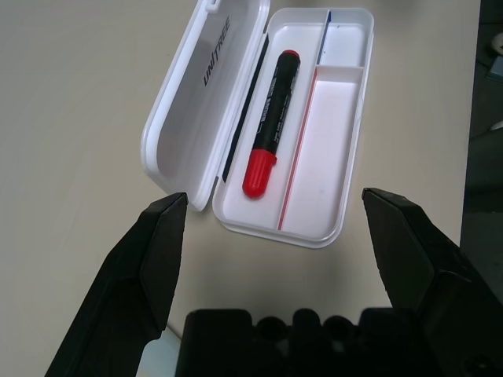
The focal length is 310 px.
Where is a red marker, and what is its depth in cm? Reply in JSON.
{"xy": [261, 162], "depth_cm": 21.6}
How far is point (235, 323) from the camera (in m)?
0.065
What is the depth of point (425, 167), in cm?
21.1
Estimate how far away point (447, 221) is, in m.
0.194
